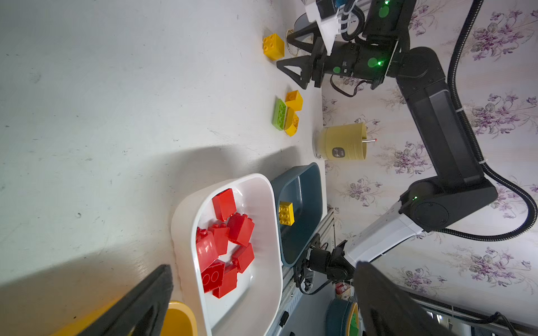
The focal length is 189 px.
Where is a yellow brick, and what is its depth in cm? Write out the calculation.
Pixel: (273, 47)
Edge pixels: (262, 47), (284, 47)
Size in the image = 284 − 262 = 22 px
True size ≈ 5.0 cm
Distance from the camera = focal length × true size / size in the image = 189 × 5.0 / 22 = 43.0 cm
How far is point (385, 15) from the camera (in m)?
0.329
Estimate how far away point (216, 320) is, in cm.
30.7
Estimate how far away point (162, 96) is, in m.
0.235
